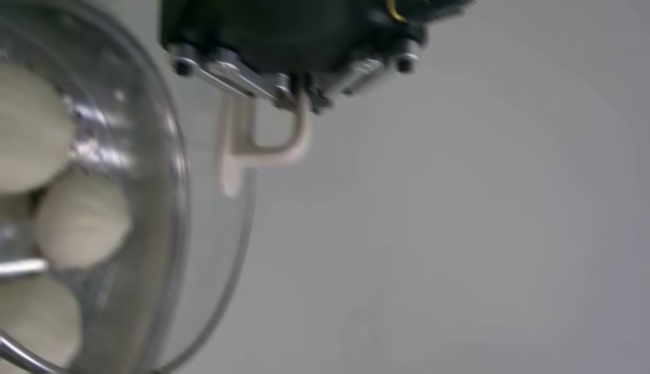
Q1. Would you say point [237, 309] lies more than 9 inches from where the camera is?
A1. yes

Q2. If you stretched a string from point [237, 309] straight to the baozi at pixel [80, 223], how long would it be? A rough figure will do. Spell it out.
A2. twelve inches

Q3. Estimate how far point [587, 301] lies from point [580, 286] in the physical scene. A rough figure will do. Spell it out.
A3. one inch

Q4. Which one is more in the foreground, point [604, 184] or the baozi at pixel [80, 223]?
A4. the baozi at pixel [80, 223]

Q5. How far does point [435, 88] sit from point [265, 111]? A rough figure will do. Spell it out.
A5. eleven inches

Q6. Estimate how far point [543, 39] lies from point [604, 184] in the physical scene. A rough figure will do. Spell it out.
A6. eleven inches

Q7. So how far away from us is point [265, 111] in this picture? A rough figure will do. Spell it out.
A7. twenty-one inches

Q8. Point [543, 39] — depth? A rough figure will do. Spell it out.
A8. twenty-three inches

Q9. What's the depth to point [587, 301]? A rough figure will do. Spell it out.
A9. twenty-one inches

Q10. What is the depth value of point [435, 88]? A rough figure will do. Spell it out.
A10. twenty-two inches

